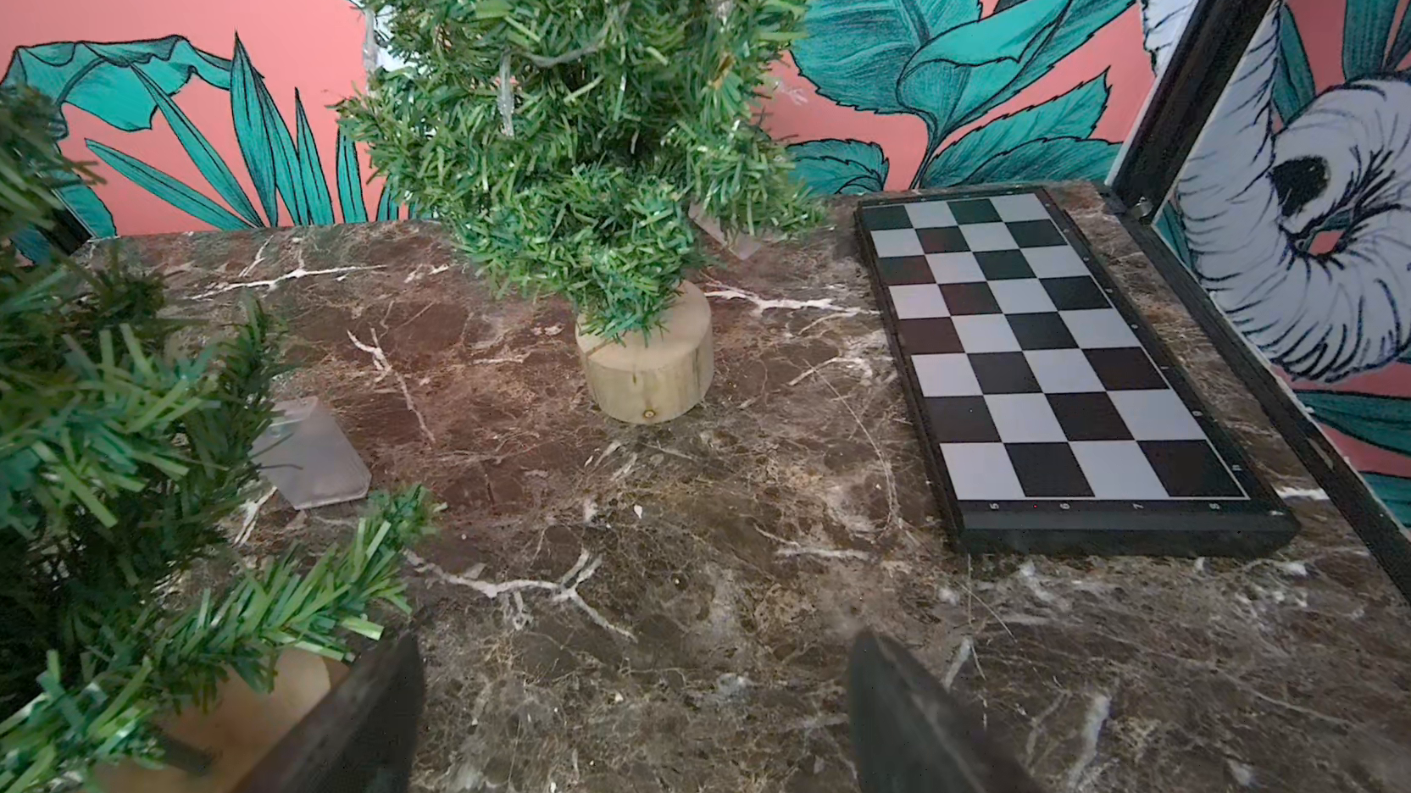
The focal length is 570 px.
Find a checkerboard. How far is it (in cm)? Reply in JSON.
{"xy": [1081, 449], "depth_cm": 30.0}
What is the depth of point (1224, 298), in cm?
44.4
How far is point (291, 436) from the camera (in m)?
0.347
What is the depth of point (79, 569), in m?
0.165
